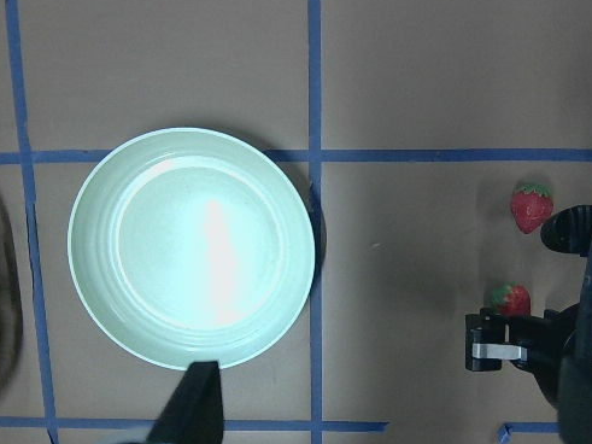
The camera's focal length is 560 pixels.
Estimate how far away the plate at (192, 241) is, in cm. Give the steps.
Physical span ~ 19.7 cm
Edges: (68, 248), (314, 248)
Apparent span = 314 - 68 = 246 px
Depth = focal length * physical span / apparent span = 560 * 19.7 / 246 = 44.8 cm
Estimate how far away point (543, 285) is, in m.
0.47
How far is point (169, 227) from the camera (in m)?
0.46
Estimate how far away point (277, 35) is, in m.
0.44
